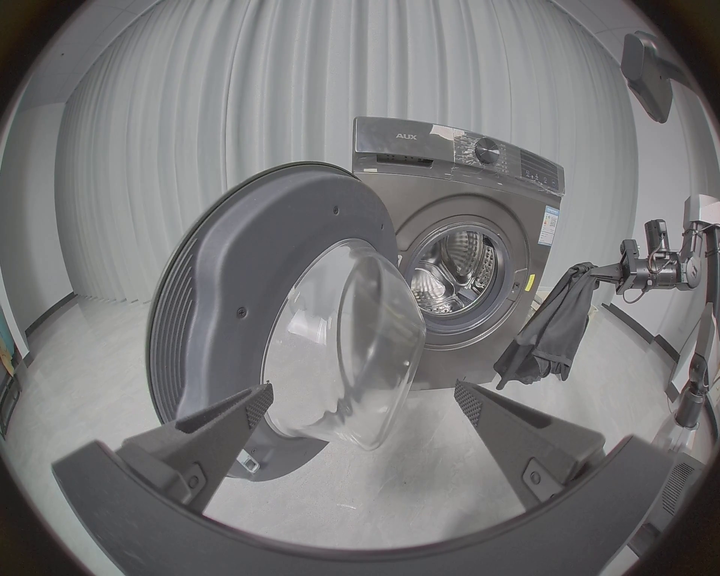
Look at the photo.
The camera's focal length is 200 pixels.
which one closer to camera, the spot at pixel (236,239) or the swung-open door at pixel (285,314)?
spot at pixel (236,239)
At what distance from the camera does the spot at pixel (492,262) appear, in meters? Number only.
0.521
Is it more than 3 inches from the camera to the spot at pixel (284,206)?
yes
